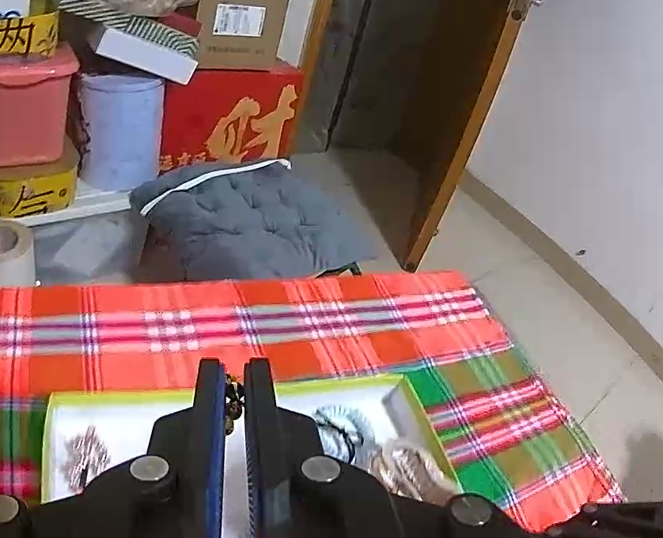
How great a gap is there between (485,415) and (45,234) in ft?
2.88

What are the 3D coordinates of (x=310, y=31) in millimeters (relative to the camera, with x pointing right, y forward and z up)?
(-39, 1301, 689)

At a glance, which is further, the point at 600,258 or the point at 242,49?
the point at 600,258

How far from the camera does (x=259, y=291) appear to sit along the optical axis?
1.547 ft

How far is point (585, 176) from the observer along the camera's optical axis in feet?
5.59

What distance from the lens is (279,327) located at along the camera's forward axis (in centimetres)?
44.4

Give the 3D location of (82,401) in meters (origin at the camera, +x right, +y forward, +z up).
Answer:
(-0.165, 0.290, -0.093)

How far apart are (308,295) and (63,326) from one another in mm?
238

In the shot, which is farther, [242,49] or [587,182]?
[587,182]

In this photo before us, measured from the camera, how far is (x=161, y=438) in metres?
0.09

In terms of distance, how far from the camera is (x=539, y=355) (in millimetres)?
1424

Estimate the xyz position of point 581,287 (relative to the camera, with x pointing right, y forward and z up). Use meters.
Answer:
(1.017, 1.773, -0.083)

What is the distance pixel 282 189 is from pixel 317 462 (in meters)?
0.99

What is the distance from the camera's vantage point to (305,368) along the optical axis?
16.29 inches

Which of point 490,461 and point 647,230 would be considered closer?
point 490,461

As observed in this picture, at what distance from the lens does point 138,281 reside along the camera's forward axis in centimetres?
106.4

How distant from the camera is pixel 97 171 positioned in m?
0.94

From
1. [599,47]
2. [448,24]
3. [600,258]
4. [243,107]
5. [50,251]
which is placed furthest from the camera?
[448,24]

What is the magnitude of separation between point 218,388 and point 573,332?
1.73m

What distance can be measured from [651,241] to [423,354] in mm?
1542

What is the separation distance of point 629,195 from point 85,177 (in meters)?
1.79

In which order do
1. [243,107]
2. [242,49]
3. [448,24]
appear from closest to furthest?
[242,49], [243,107], [448,24]

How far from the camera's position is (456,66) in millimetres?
1882
